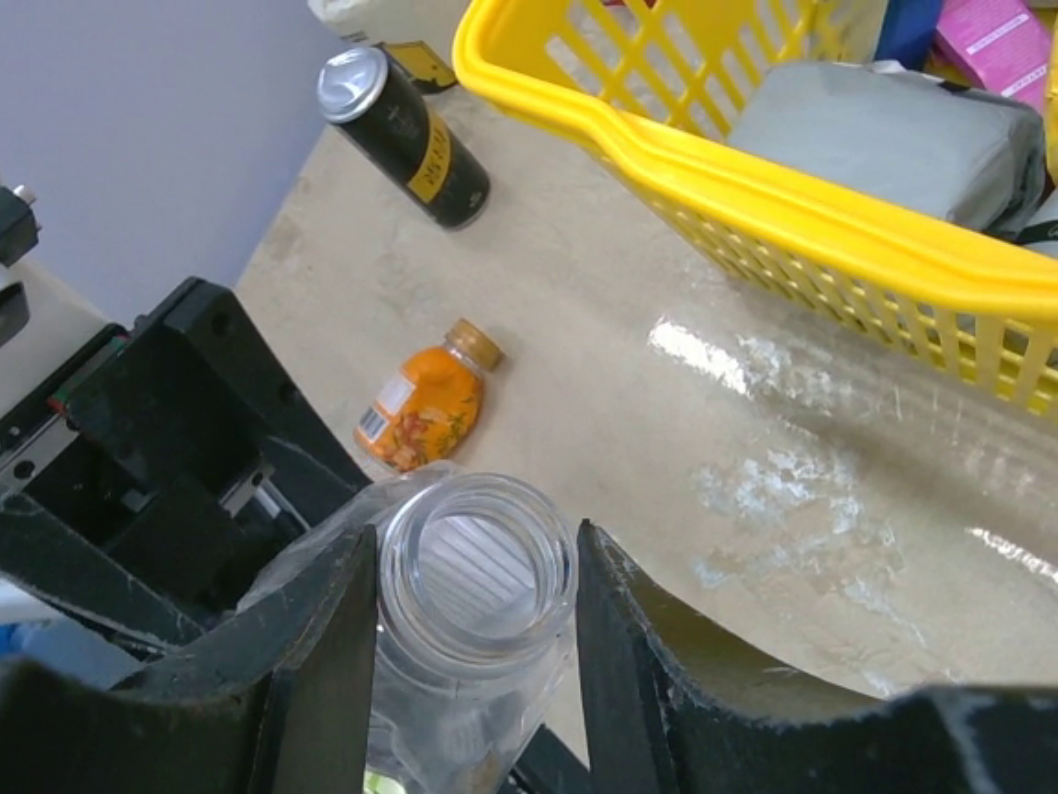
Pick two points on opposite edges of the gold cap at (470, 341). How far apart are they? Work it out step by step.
Real size: about 4.2 cm
Opposite edges: (451, 327), (499, 362)
Size in pixels = sqrt((499 - 451)^2 + (362 - 327)^2) = 59 px
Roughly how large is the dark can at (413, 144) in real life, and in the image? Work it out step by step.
Real size: about 15.4 cm
Opposite edges: (330, 61), (481, 212)
Size in pixels = sqrt((481 - 330)^2 + (212 - 61)^2) = 214 px
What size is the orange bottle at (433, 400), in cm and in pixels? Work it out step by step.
Real size: about 11.3 cm
Opposite edges: (384, 460), (486, 337)
Size in pixels = sqrt((486 - 384)^2 + (460 - 337)^2) = 160 px
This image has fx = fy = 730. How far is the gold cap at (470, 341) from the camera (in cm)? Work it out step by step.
Distance from the camera = focal length * real size / size in pixels = 730 * 4.2 / 59 = 52.0 cm
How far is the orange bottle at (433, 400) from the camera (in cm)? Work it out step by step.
Distance from the camera = focal length * real size / size in pixels = 730 * 11.3 / 160 = 51.6 cm
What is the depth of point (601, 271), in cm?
50.6
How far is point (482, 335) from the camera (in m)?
0.51
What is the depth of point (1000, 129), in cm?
29.5
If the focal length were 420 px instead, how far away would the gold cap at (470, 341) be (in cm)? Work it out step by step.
Distance from the camera = focal length * real size / size in pixels = 420 * 4.2 / 59 = 29.9 cm
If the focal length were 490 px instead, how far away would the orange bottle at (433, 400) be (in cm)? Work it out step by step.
Distance from the camera = focal length * real size / size in pixels = 490 * 11.3 / 160 = 34.6 cm
